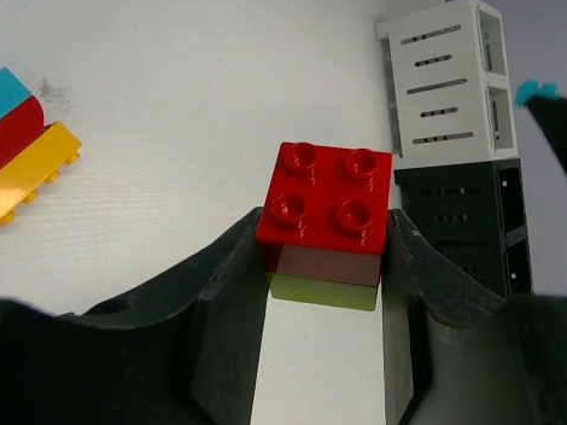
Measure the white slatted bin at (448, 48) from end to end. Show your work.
Physical span ≈ 18.5 cm
Endpoints: (436, 7), (457, 163)
Span in pixels = sqrt((457 - 436)^2 + (163 - 7)^2) = 157 px
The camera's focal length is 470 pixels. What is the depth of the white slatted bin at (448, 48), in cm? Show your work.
Depth = focal length * physical span / span in pixels = 470 * 18.5 / 157 = 55.4 cm
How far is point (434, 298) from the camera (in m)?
0.079
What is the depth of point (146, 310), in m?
0.071
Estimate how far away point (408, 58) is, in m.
0.578
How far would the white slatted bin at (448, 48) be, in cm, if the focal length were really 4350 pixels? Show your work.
Depth = focal length * physical span / span in pixels = 4350 * 18.5 / 157 = 512.6 cm
